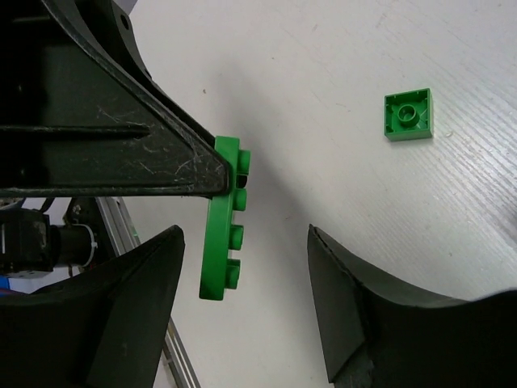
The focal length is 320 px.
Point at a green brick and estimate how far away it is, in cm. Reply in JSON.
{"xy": [408, 111], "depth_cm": 24.2}
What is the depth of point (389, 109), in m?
0.247
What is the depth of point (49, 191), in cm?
10.9
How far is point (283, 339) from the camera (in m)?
0.300
